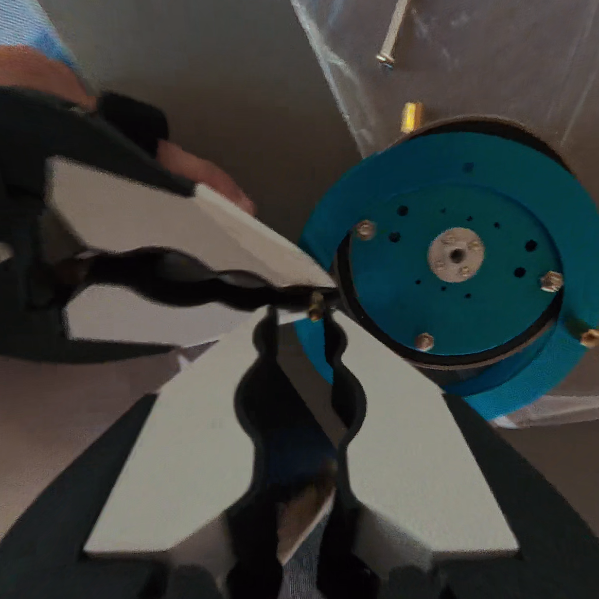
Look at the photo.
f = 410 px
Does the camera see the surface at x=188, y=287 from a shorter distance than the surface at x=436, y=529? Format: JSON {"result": false}
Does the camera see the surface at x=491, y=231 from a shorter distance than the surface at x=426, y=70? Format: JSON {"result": true}
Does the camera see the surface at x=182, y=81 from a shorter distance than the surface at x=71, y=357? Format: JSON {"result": false}
